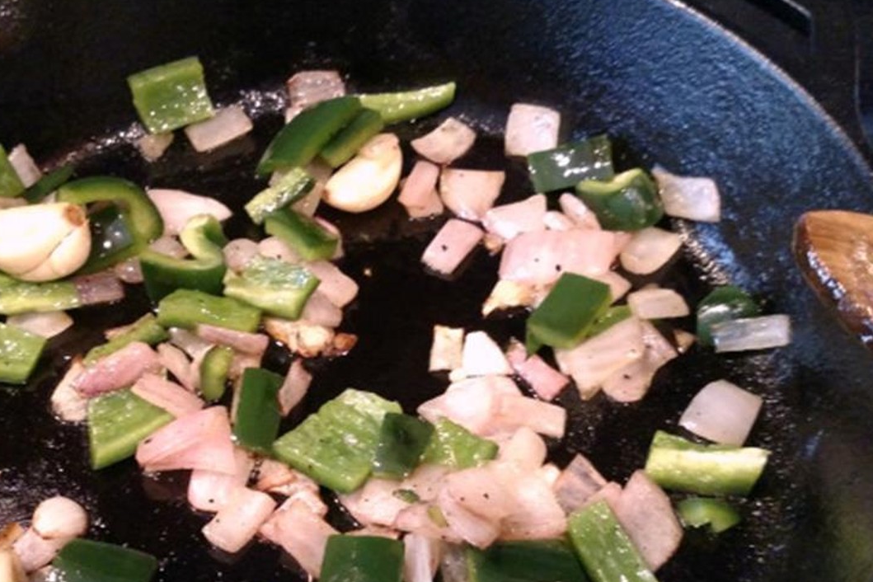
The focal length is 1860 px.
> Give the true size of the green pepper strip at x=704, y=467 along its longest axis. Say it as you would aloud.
one inch
